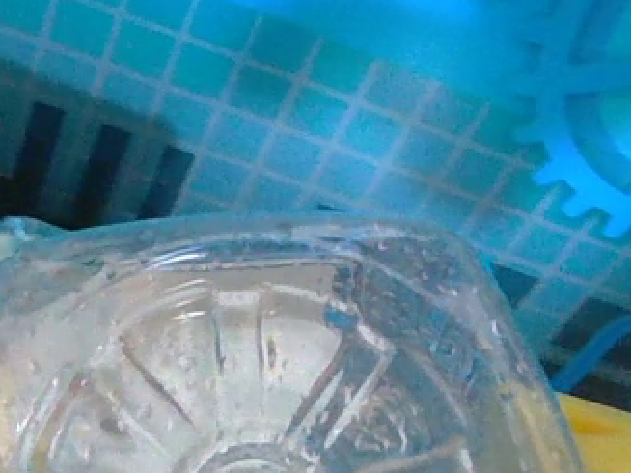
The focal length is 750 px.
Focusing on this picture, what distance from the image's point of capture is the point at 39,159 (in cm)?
47.3

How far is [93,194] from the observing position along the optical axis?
0.49 m

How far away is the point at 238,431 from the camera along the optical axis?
0.07 m

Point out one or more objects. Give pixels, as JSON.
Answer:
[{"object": "clear plastic bottle", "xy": [251, 458]}]

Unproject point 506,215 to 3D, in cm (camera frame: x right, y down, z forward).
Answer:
(12.7, -1.5, 51.8)

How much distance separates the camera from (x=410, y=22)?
1.393ft

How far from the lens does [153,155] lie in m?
0.47

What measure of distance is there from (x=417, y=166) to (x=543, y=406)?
412 millimetres

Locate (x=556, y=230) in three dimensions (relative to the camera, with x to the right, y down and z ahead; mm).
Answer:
(163, -5, 529)

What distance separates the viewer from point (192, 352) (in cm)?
7.4

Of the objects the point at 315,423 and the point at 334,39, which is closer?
the point at 315,423

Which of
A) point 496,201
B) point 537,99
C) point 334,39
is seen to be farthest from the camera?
point 496,201

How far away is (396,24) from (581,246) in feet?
0.71

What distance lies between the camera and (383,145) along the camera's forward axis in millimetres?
479

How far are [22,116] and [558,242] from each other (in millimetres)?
368

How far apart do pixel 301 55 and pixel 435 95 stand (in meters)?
0.09

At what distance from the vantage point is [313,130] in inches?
18.46

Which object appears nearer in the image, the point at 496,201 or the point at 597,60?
the point at 597,60
